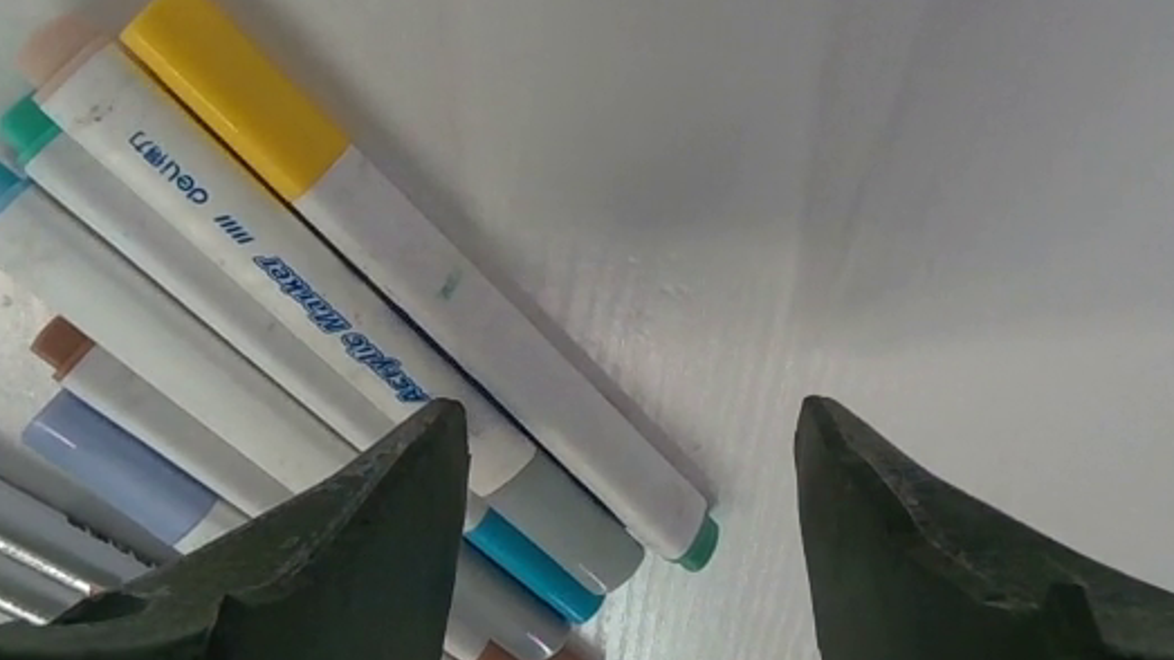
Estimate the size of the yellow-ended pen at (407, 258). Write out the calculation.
Actual size ≈ 12.2 cm
Edge pixels: (149, 5), (710, 555)
Apparent size = √((710 - 149)² + (555 - 5)²) = 786 px
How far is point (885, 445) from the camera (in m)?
0.121
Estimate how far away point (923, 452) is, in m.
0.173
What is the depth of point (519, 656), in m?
0.182
